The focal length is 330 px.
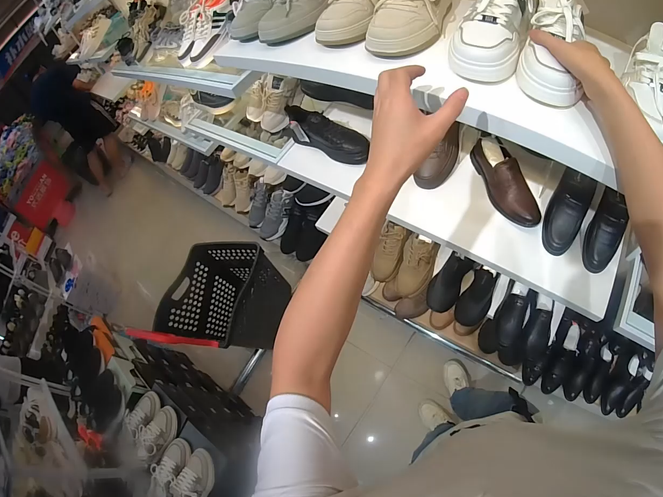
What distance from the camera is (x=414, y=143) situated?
291 millimetres

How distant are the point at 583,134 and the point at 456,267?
71.5 cm

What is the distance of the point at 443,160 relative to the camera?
734 millimetres

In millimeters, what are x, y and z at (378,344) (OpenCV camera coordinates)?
(221, 470, 1570)

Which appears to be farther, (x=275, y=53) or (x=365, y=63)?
(x=275, y=53)

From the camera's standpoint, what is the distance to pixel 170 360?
1445mm

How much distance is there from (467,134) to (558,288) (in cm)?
47.4

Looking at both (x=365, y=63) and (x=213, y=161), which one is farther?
(x=213, y=161)

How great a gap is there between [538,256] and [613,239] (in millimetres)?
192

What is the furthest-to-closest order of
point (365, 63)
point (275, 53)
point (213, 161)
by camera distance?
1. point (213, 161)
2. point (275, 53)
3. point (365, 63)

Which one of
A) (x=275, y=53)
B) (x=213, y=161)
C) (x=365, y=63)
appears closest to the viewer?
(x=365, y=63)

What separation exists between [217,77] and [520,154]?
0.821 m

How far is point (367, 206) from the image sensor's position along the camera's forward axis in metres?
0.311

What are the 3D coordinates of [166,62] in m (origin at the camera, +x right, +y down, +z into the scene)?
(-0.649, -0.685, 0.991)

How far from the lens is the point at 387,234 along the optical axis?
41.65 inches

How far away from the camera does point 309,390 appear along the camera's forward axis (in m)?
0.314

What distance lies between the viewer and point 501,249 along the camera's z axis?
0.663 metres

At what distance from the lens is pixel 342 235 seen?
1.052 feet

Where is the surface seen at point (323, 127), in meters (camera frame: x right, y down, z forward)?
(-0.026, -0.321, 0.846)

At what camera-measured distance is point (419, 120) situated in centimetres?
28.8

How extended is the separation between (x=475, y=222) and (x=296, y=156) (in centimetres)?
54.0

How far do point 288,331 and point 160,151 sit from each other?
2.138 meters
